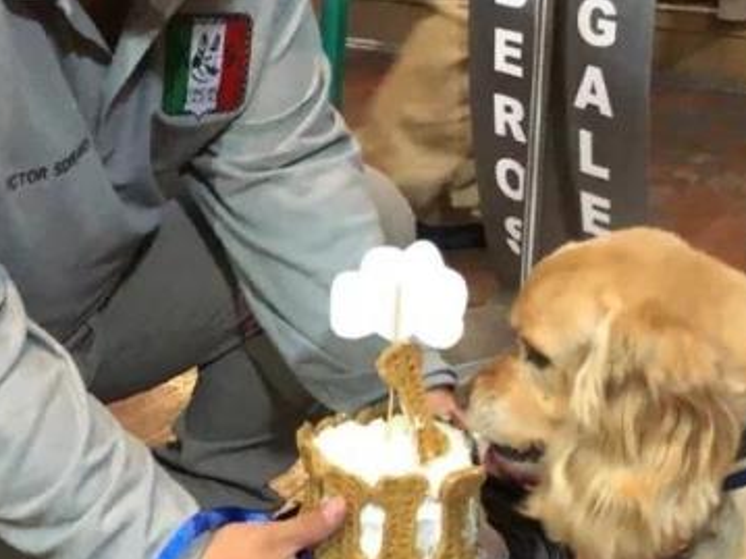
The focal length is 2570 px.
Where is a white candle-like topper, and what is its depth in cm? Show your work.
Location: (402, 298)
Edge pixels: (331, 298), (468, 298)
Size in pixels = 468 - 331 = 137 px
Actual size ≈ 8.7 cm
Distance = focal length * actual size / size in pixels = 2570 * 8.7 / 137 = 163.2 cm
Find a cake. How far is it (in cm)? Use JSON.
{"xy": [397, 445], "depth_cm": 165.9}
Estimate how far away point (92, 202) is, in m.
1.723
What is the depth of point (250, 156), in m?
1.863
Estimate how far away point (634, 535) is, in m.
1.550
